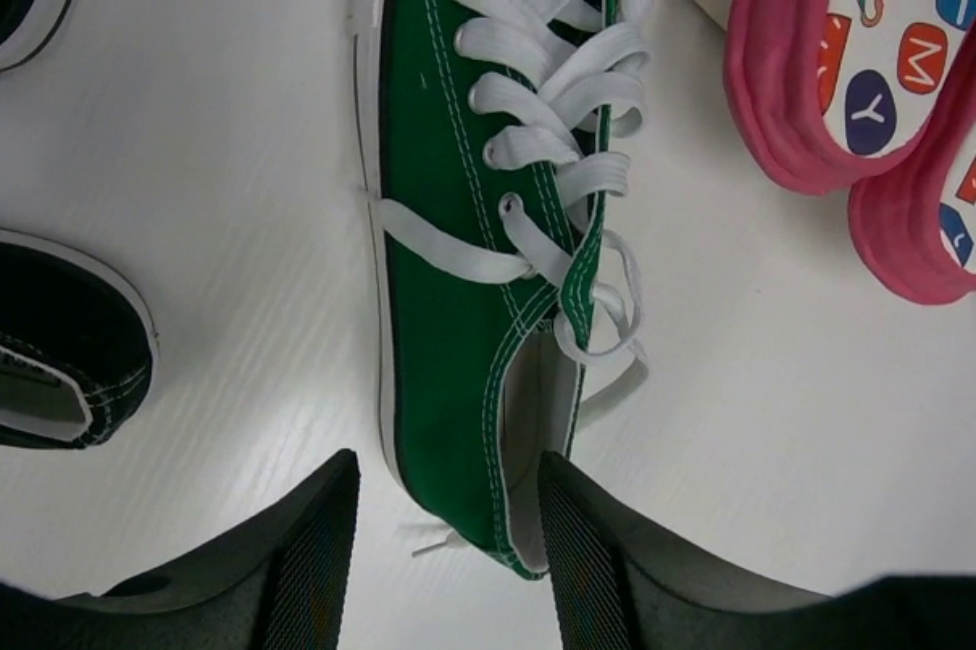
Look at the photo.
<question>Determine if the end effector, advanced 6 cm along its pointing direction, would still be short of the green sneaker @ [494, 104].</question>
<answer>yep</answer>
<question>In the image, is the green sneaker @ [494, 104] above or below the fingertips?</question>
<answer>above</answer>
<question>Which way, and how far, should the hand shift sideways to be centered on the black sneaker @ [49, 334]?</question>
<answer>left 10.4 cm</answer>
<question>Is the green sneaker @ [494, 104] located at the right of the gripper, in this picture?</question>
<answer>yep</answer>
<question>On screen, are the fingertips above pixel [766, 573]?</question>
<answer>yep</answer>
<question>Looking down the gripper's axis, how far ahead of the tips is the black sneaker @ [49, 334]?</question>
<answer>3.6 cm</answer>
